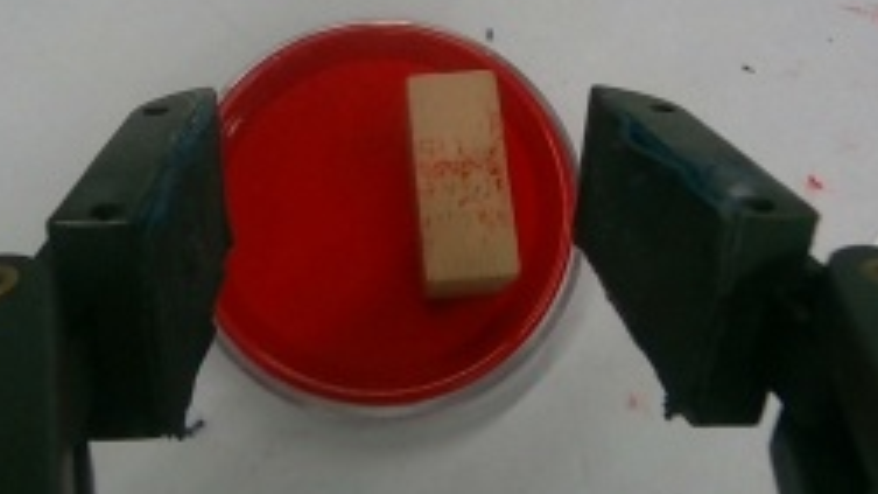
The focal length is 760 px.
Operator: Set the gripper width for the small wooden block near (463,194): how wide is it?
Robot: 1.5 centimetres.
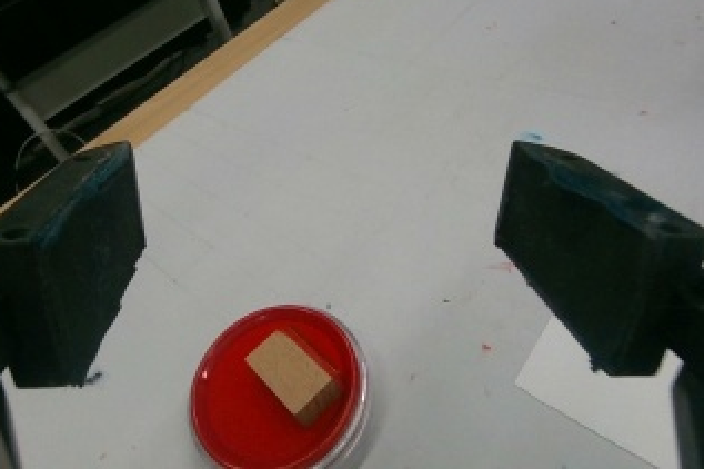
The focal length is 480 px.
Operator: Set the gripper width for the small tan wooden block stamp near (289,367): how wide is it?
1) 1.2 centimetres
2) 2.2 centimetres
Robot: 2)
